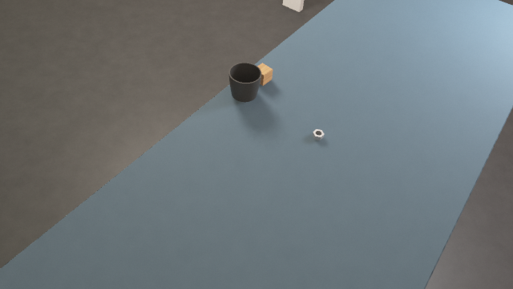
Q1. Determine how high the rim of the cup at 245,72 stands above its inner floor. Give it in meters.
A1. 0.05

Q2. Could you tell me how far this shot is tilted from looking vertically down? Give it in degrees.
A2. 41

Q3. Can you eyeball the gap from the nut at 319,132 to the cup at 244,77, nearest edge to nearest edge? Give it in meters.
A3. 0.15

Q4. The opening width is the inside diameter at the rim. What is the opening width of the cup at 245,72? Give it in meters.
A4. 0.06

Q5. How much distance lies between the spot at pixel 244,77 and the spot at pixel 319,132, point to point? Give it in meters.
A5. 0.21

